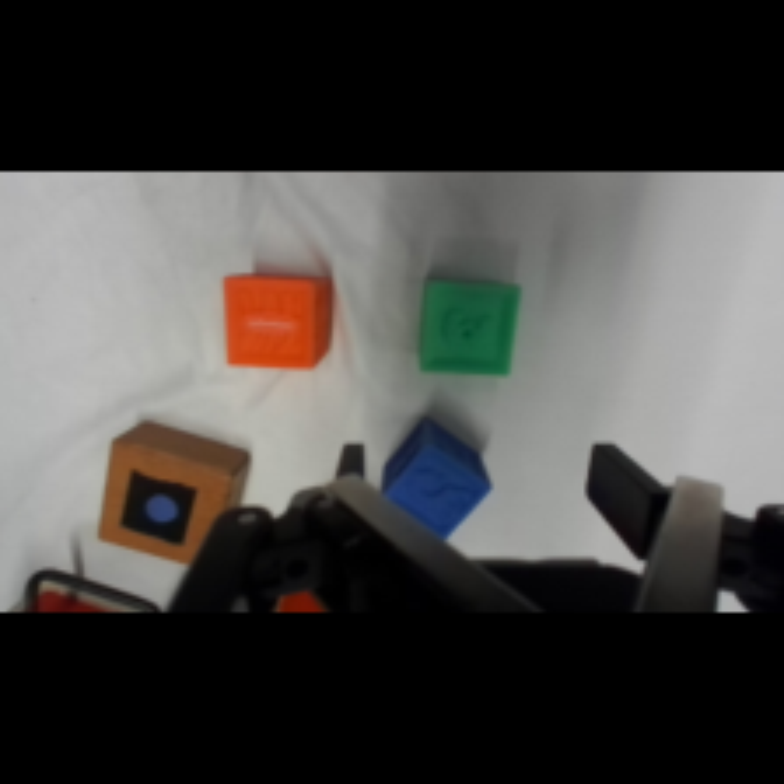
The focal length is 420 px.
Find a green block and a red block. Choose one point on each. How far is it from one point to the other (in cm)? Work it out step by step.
Green block: pixel (467, 327), depth ≈ 25.8 cm
Red block: pixel (278, 320), depth ≈ 25.7 cm
Gap across the image ≈ 11.5 cm
Depth gap = 25.8 - 25.7 = 0.1 cm
Straight-line distance = √(gap across the image² + depth gap²) = √(11.5² + 0.1²) = 11.5 cm
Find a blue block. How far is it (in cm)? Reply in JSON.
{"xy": [435, 477], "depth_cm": 28.4}
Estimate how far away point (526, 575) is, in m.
0.085
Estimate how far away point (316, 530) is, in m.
0.104
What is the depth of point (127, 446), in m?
0.300
